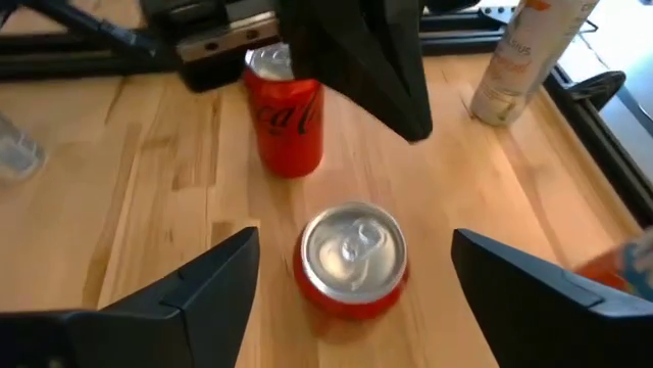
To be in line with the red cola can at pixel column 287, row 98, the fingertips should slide 0.045 meters left.
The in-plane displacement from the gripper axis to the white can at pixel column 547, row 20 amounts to 0.173 meters right and 0.088 meters up.
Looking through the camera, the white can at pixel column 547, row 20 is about 0.281 meters away.
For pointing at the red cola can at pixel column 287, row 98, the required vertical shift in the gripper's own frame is up.
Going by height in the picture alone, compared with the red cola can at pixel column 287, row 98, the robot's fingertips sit lower.
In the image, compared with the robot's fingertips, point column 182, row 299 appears lower.
